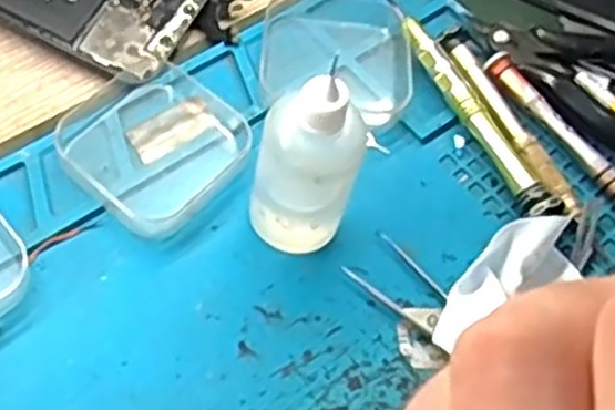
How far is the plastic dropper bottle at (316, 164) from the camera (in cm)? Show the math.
Opposite edges: (334, 74), (276, 250)
Actual size ≈ 6.4 cm
Apparent size = √((334 − 276)² + (250 − 74)²) = 185 px
Focal length ≈ 860 px
Depth = focal length × actual size ÷ apparent size = 860 × 6.4 ÷ 185 = 29.8 cm
